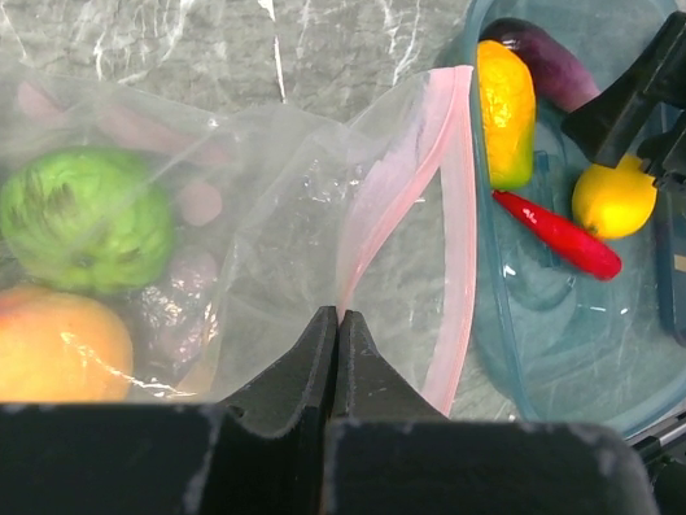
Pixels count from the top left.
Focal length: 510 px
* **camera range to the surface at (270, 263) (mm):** 329
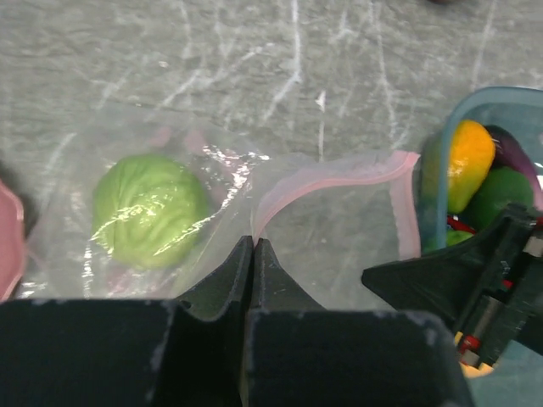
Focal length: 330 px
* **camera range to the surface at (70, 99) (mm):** 323
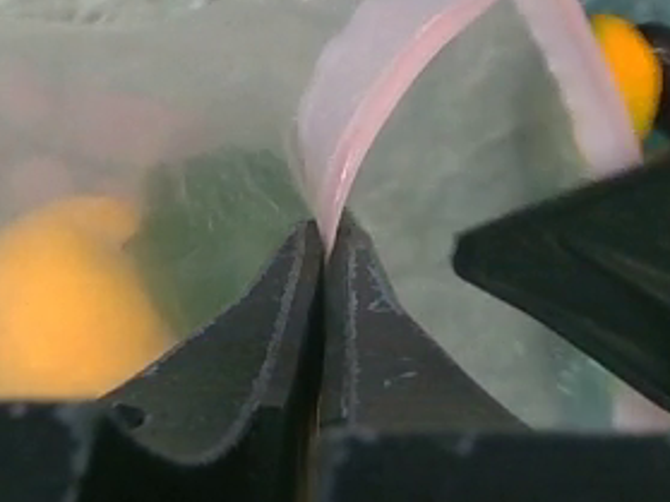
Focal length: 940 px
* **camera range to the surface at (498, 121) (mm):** 523
